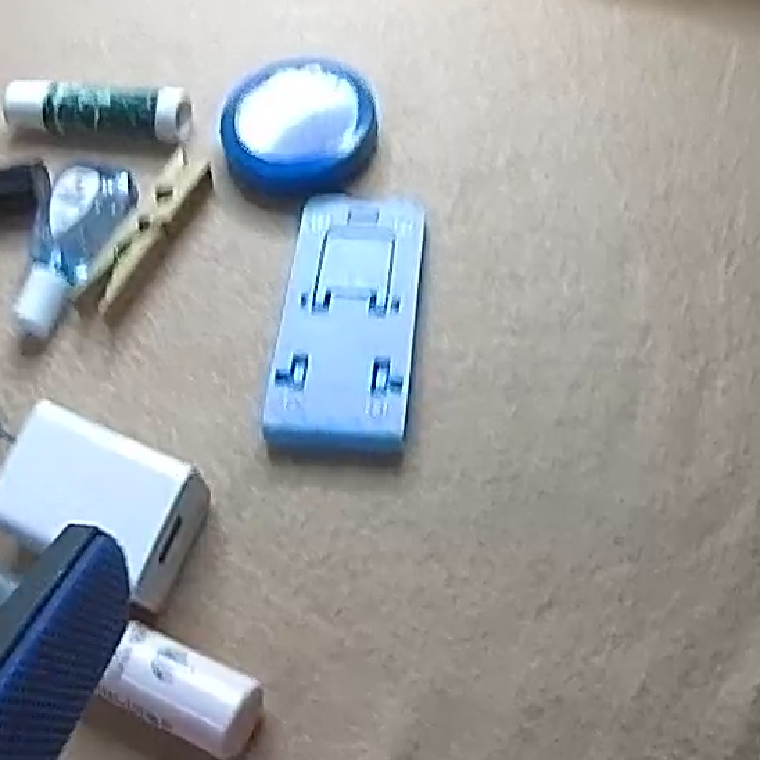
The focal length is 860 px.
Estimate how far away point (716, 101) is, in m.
0.284
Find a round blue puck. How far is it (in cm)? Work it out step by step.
Position in the image: (300, 125)
Opposite edges: (220, 149), (378, 108)
Apparent span = sqrt((378 - 220)^2 + (149 - 108)^2) = 163 px
True span ≈ 5.0 cm
Depth = focal length * true span / apparent span = 860 * 5.0 / 163 = 26.4 cm
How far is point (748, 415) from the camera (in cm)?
22.2
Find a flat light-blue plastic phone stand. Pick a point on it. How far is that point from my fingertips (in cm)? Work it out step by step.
Where the fingertips would meet: pixel (464, 530), depth ≈ 12.9 cm
Flat light-blue plastic phone stand: pixel (344, 325), depth ≈ 22.8 cm
Forward = object depth - fingertip depth = 22.8 - 12.9 = 9.9 cm
Right of the fingertips ≈ -3.1 cm
Down from the fingertips ≈ -2.8 cm
Distance = sqrt(forward^2 + right^2 + down^2) = sqrt(9.9^2 + (-3.1)^2 + (-2.8)^2) = 10.7 cm
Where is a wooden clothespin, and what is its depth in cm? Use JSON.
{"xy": [157, 226], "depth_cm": 24.0}
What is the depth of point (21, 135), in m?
0.275
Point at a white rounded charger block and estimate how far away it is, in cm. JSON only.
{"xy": [85, 490], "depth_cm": 18.5}
